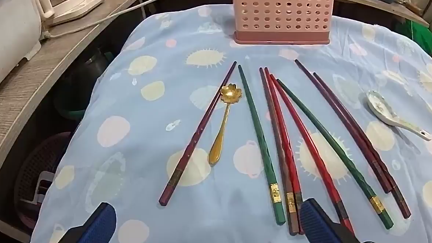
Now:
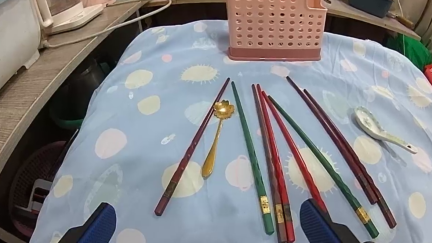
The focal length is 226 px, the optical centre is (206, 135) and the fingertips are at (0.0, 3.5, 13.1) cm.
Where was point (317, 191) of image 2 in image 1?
[330, 178]
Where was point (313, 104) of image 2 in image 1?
[324, 88]
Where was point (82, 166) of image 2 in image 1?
[84, 155]
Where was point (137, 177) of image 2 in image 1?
[141, 165]
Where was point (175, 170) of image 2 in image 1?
[180, 157]
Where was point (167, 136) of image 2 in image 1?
[172, 122]
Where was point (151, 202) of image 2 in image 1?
[155, 191]
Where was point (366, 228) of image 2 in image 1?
[381, 218]
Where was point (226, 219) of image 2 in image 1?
[235, 208]
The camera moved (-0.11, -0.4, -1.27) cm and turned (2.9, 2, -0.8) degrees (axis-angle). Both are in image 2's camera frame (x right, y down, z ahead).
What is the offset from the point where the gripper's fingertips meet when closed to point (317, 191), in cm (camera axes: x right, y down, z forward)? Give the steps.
In image 1: (330, 178)
Lens distortion: too large to triangulate
Depth by eye ≈ 21.2 cm
Right of the camera ≈ 11.7 cm
Down from the camera ≈ 5.8 cm
From the fingertips = (right, down, depth) - fingertips = (11.7, 5.8, 21.2) - (0.0, 3.5, 13.1) = (11.7, 2.3, 8.1) cm
Between the fingers? no
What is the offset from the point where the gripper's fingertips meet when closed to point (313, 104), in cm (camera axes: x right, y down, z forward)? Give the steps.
In image 1: (324, 88)
Lens distortion: too large to triangulate
Depth by eye ≈ 30.6 cm
Right of the camera ≈ 15.9 cm
Down from the camera ≈ -4.6 cm
From the fingertips = (right, down, depth) - fingertips = (15.9, -4.6, 30.6) - (0.0, 3.5, 13.1) = (15.9, -8.1, 17.5) cm
Between the fingers? no
